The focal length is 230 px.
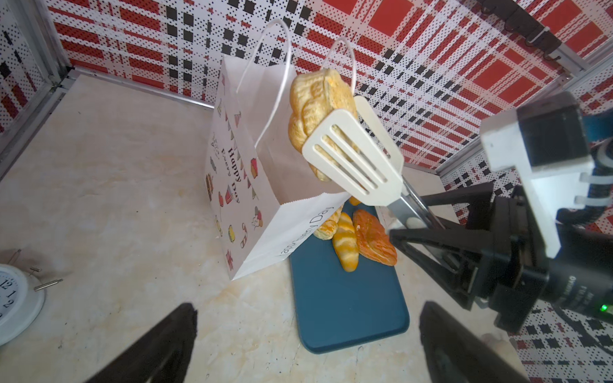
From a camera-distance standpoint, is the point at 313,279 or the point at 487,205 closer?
the point at 487,205

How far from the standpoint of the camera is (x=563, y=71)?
0.618m

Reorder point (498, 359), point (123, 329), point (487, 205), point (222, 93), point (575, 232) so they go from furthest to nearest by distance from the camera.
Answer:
1. point (123, 329)
2. point (222, 93)
3. point (487, 205)
4. point (575, 232)
5. point (498, 359)

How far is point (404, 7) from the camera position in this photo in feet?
1.559

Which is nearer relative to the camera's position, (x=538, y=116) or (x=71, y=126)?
(x=538, y=116)

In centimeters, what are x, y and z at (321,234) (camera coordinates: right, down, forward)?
(3.4, 8.7, 50.9)

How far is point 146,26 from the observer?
1.543 feet

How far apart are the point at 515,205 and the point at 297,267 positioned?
0.373 metres

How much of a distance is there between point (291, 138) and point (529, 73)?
31.32 inches

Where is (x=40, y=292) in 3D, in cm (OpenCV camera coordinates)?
(-35.2, 12.4, 31.2)

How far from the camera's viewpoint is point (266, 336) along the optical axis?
0.404 m

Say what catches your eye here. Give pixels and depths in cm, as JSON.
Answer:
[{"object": "white paper bag", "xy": [245, 180], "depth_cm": 28.3}]

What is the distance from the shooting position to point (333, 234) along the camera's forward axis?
520 millimetres

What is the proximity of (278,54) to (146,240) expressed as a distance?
46.0 centimetres

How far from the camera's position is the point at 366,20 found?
492 millimetres

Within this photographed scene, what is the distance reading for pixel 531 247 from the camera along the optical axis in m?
0.159

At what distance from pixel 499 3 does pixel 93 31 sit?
0.823m

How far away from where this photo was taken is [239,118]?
10.34 inches
